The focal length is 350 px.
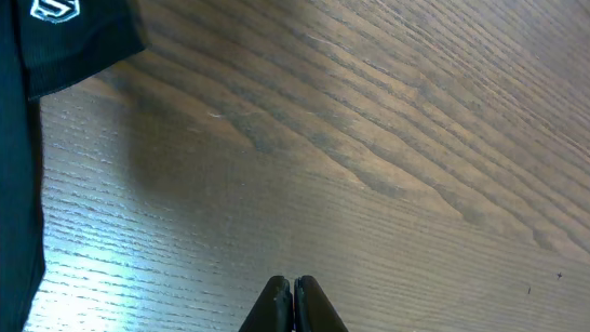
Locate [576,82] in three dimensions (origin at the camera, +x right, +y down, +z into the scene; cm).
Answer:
(23.2, -6.9, 28.8)

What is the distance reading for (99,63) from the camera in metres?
0.143

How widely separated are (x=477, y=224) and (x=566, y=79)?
0.477 feet

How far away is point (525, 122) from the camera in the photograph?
0.268 metres

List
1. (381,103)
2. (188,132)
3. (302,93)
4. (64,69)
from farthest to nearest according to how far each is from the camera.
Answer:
(381,103) > (302,93) > (188,132) > (64,69)

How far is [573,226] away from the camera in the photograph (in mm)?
300

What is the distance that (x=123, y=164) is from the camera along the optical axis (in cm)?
16.3

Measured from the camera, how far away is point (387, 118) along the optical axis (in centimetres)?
21.8

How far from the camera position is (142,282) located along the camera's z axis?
169 millimetres

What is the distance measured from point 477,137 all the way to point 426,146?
0.153ft

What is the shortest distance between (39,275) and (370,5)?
218 mm

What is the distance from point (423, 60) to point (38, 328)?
0.252 meters

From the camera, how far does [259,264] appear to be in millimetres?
192

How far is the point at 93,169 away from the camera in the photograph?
0.519 ft

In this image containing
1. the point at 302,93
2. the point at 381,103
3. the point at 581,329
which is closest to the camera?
the point at 302,93

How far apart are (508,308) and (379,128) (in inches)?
7.45

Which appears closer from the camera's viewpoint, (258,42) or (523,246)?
(258,42)

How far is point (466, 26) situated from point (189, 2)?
0.181 meters

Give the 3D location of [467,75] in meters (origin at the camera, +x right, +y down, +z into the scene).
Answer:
(0.118, -0.062, 0.241)

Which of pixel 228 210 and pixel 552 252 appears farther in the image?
pixel 552 252

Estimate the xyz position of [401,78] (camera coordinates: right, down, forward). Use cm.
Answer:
(6.7, -5.5, 22.0)

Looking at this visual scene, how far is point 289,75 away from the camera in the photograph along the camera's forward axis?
0.191 meters
